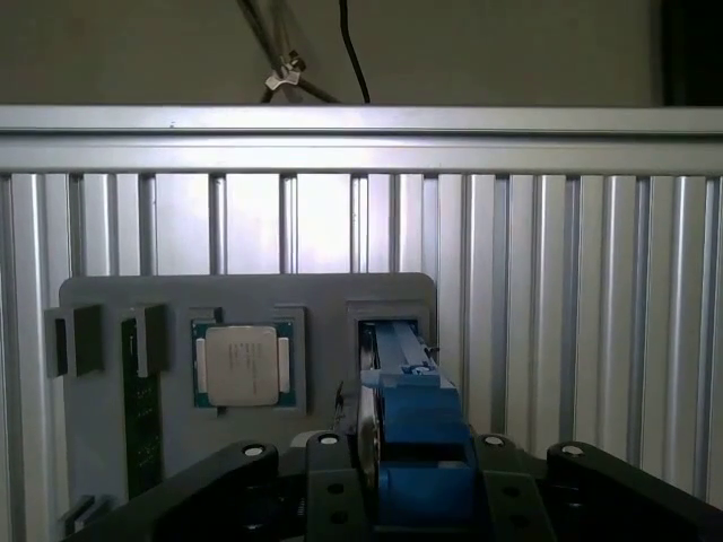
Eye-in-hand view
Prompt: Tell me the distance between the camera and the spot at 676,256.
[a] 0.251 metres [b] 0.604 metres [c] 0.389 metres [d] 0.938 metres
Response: [a]

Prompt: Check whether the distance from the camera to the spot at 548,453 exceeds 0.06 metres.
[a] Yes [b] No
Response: [a]

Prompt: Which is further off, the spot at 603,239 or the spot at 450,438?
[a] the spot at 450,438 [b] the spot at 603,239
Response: [b]

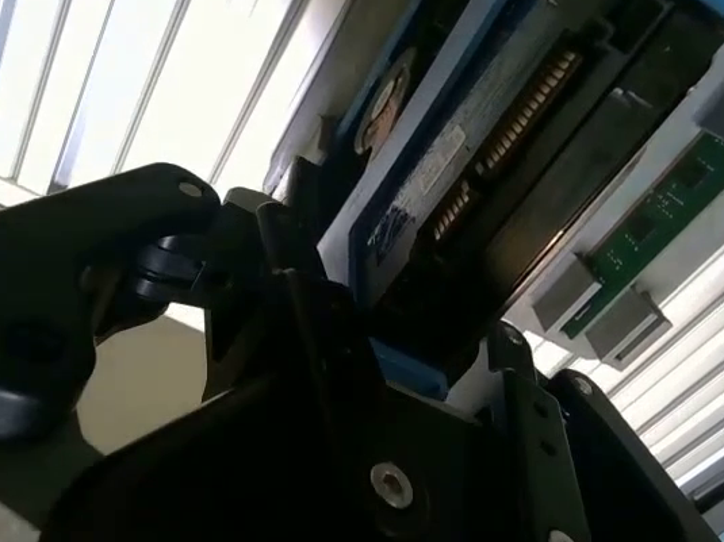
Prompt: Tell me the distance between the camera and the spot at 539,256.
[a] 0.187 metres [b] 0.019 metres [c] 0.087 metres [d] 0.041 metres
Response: [c]

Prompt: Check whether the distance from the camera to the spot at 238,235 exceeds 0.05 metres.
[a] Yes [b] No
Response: [a]

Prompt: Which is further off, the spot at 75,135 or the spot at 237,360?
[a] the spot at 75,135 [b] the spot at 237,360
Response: [a]

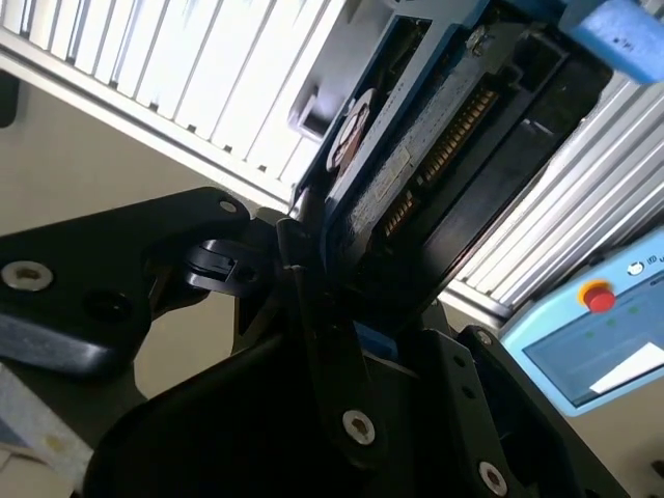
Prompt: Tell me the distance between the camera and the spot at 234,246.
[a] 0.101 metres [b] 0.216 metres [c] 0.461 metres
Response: [a]

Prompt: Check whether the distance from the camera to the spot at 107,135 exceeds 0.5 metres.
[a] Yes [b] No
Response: [a]

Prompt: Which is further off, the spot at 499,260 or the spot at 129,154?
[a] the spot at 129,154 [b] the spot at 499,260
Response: [a]

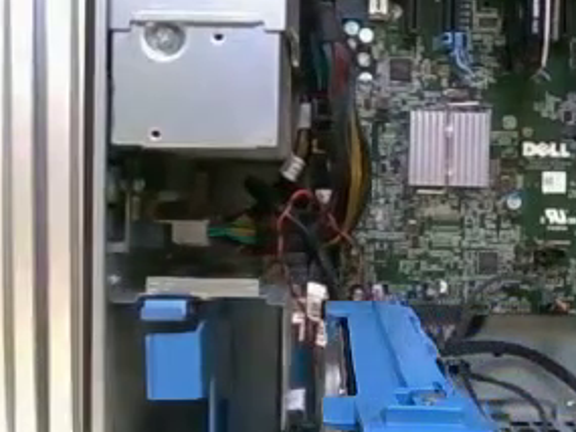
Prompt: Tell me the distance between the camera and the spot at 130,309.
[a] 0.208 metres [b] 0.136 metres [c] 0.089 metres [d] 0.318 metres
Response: [d]

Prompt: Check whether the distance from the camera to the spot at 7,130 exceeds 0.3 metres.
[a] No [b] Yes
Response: [b]

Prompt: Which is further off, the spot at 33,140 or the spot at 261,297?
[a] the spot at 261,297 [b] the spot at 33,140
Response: [b]

